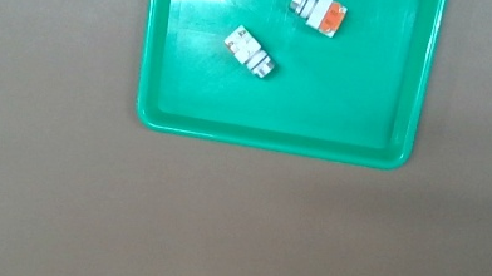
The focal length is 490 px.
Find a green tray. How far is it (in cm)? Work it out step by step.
Position in the image: (197, 75)
Opposite edges: (147, 18), (431, 65)
Span in pixels = √((431 - 147)² + (65 - 18)²) = 288 px
Actual span ≈ 33.6 cm
Depth = focal length · actual span / span in pixels = 490 · 33.6 / 288 = 57.2 cm
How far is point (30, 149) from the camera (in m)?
0.631
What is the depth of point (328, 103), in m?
0.605
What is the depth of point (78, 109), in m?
0.618
